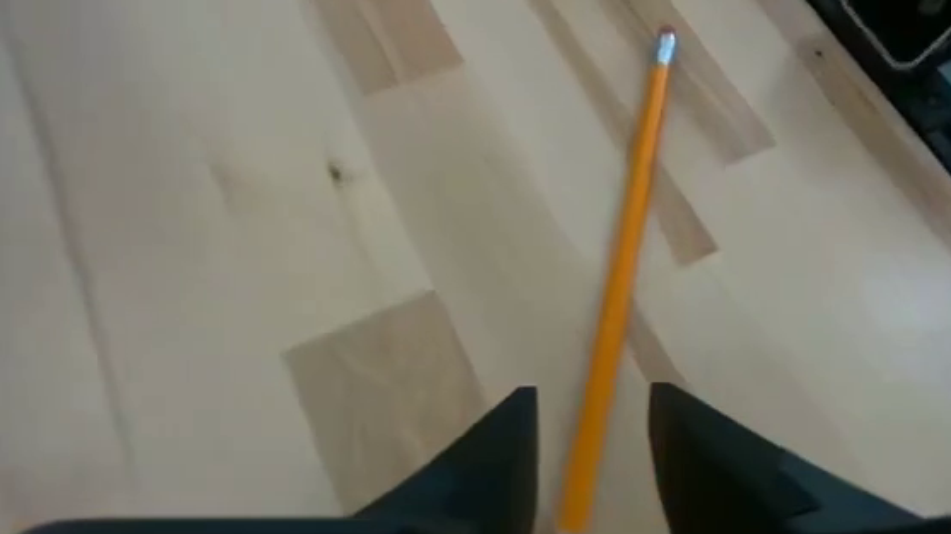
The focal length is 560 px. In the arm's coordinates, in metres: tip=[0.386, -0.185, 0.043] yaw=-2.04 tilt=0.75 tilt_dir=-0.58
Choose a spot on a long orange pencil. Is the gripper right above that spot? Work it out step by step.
Long orange pencil: pixel (577, 495)
Going straight down, the gripper lands at: (563, 444)
Offset right in the image ≈ 0.003 m
Offset up in the image ≈ -0.013 m
Image right, in the arm's axes = (cos(yaw), sin(yaw)) = (cos(-2.04), sin(-2.04)) = (-0.452, -0.892)
Image up, in the arm's axes = (-sin(yaw), cos(yaw)) = (0.892, -0.452)
Move = offset right × image right + offset up × image up = 0.003 × (-0.452, -0.892) + (-0.013) × (0.892, -0.452) = (-0.013, 0.003) m
Target = tip + move = (0.386, -0.185) + (-0.013, 0.003) = (0.373, -0.182) m
Distance to move = √((-0.013)² + 0.003²) = 0.013 m
Lined up (within 0.02 m)? 0.013 < 0.02, so yes
